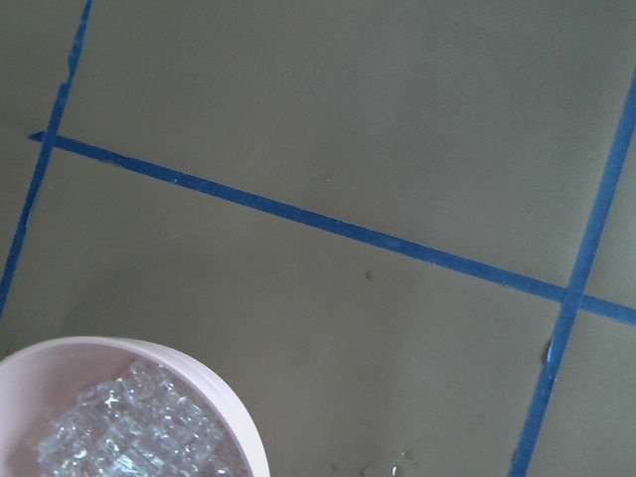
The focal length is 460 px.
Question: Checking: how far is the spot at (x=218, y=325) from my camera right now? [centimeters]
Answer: ~34 centimeters

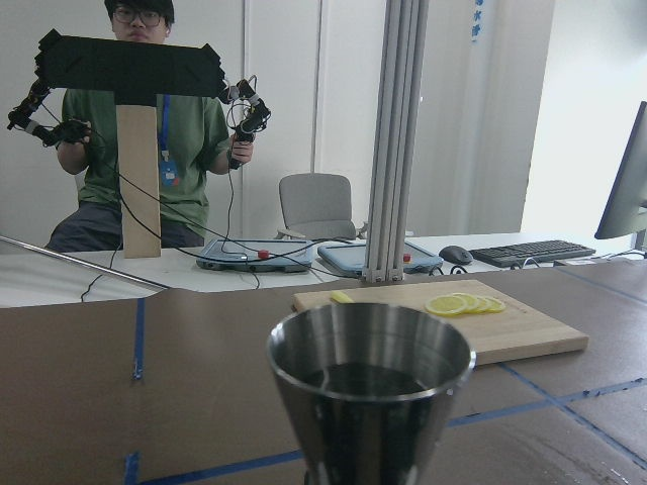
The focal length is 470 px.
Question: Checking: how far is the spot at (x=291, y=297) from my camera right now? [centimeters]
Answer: ~73 centimeters

